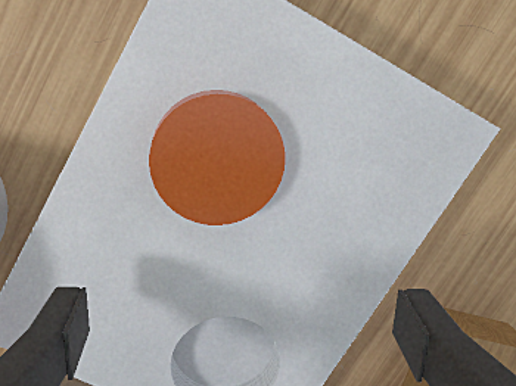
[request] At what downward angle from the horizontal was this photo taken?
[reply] 69 degrees
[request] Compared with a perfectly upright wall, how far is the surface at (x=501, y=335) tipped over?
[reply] 0 degrees
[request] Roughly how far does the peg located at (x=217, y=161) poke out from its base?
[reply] 1.1cm
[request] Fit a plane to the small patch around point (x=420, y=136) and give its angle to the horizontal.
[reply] 0 degrees
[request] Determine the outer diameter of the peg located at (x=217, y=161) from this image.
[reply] 5.0cm
